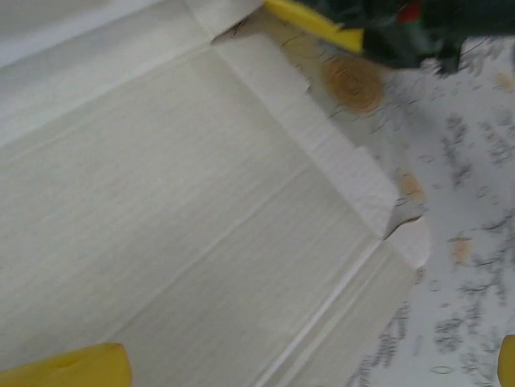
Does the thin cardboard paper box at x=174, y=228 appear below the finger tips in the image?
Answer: No.
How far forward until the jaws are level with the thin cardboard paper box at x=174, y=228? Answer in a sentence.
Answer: The approach depth from the fingertips to the thin cardboard paper box is about 6.5 centimeters.
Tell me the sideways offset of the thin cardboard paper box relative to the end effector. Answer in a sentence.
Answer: Laterally, the thin cardboard paper box lies away from the gripper tips by 5.5 centimeters to the left.
